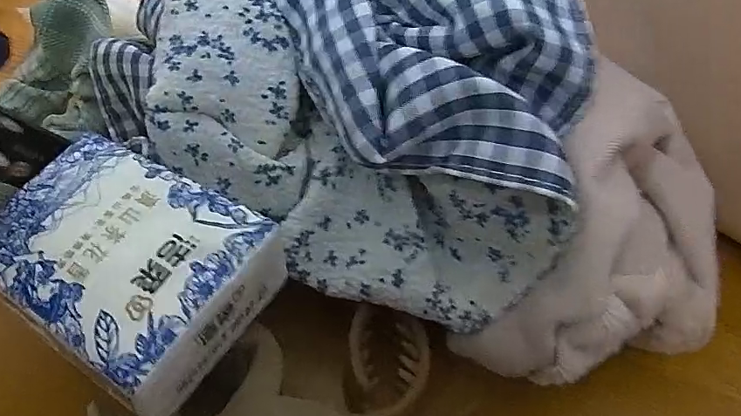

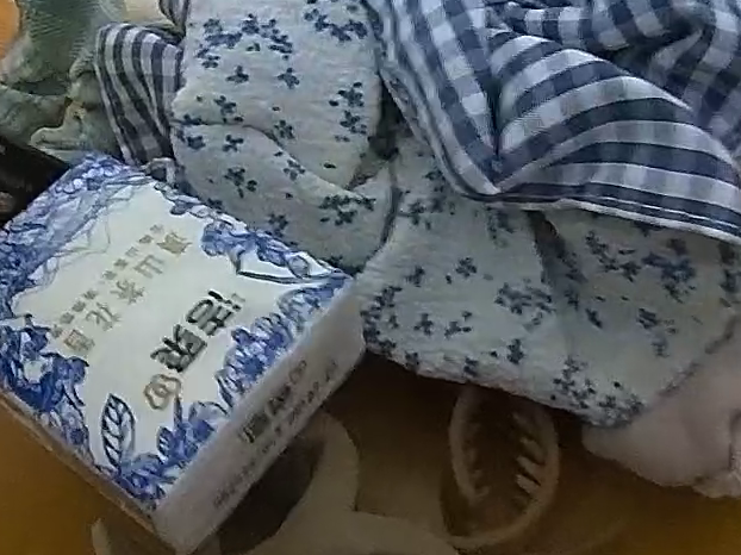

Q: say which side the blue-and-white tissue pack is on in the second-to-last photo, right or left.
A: Left.
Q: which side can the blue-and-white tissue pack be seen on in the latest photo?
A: Left.
